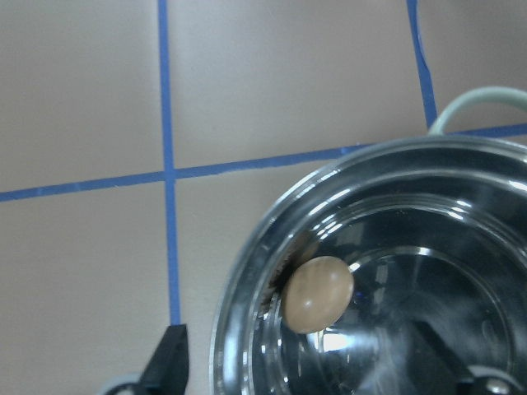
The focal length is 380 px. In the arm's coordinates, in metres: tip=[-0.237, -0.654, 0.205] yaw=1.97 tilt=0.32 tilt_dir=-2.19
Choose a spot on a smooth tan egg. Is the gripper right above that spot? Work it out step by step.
Smooth tan egg: pixel (317, 294)
Going straight down, the gripper lands at: (310, 306)
Error right in the picture ≈ 0.004 m
Error up in the picture ≈ 0.008 m
Picture right, in the arm's axes = (cos(yaw), sin(yaw)) = (cos(1.97), sin(1.97)) = (-0.389, 0.921)
Picture up, in the arm's axes = (-sin(yaw), cos(yaw)) = (-0.921, -0.389)
Move = error right × picture right + error up × picture up = 0.004 × (-0.389, 0.921) + 0.008 × (-0.921, -0.389) = (-0.009, 0.001) m
New position = tip + move = (-0.237, -0.654) + (-0.009, 0.001) = (-0.246, -0.653) m
Distance to move = √((-0.009)² + 0.001²) = 0.009 m
Lined up (within 0.02 m)? 0.009 < 0.02, so yes
